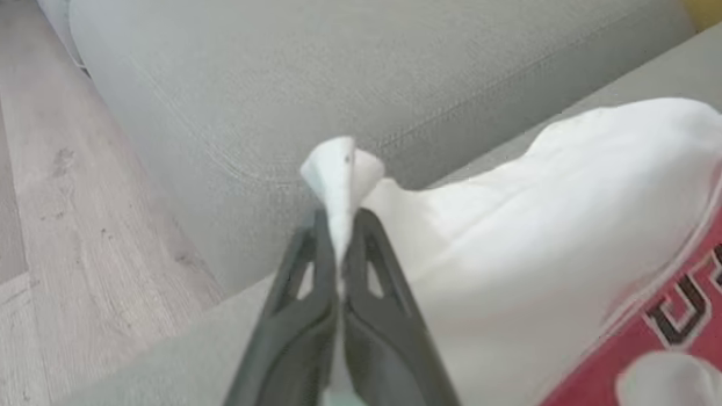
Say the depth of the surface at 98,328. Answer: 834 millimetres
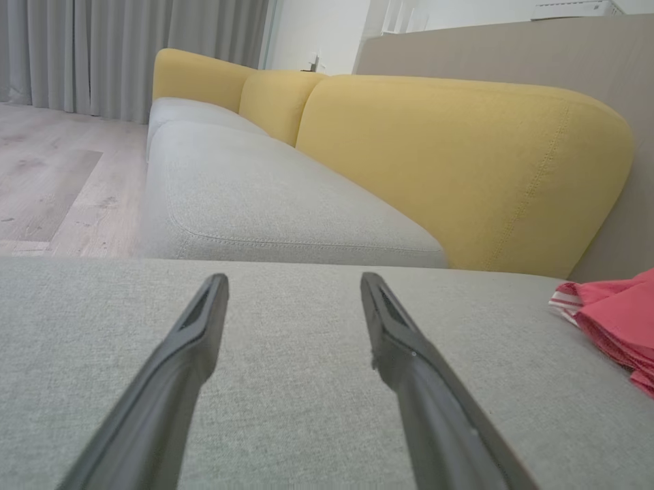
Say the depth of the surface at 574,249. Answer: 755 millimetres
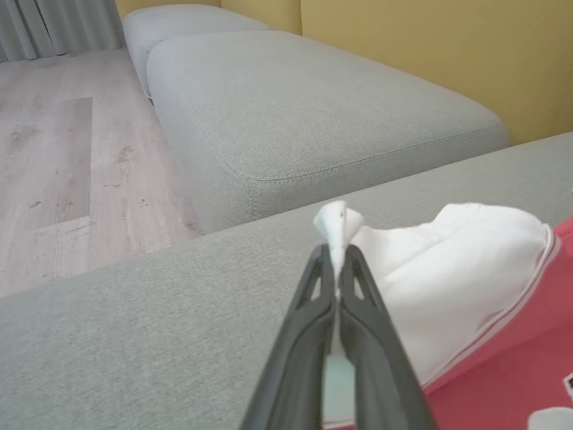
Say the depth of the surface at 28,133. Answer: 1592 millimetres
